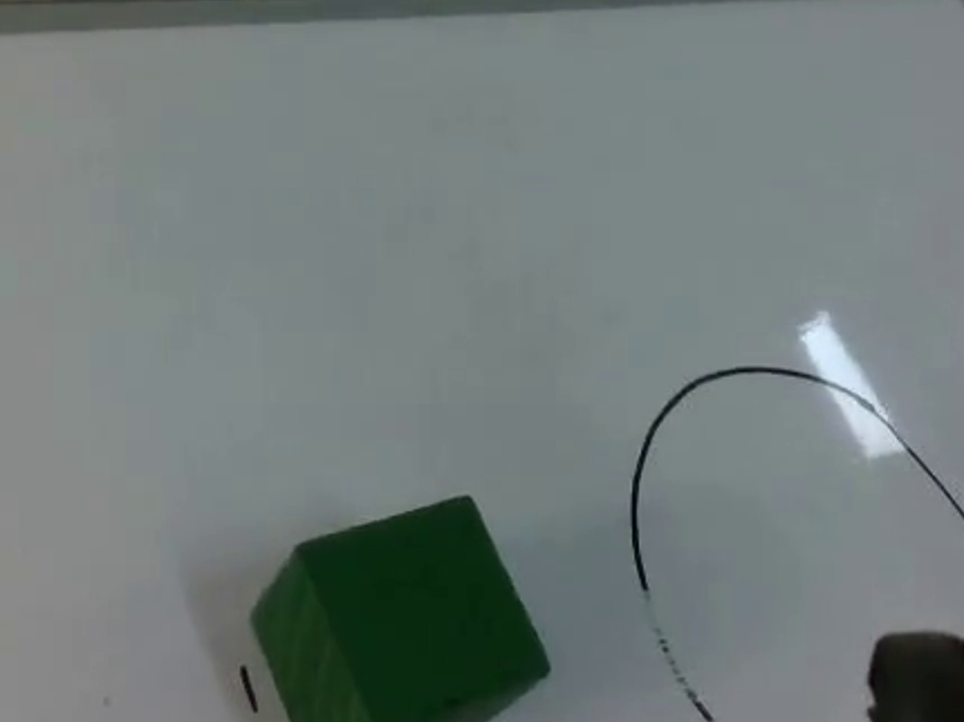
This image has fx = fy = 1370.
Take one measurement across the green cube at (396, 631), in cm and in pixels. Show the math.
Physical span ≈ 6.6 cm
Edge pixels: (273, 683), (511, 584)
Apparent span = √((511 − 273)² + (683 − 584)²) = 258 px
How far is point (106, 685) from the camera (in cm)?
34.2
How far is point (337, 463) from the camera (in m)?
0.399
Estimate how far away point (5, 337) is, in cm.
38.5
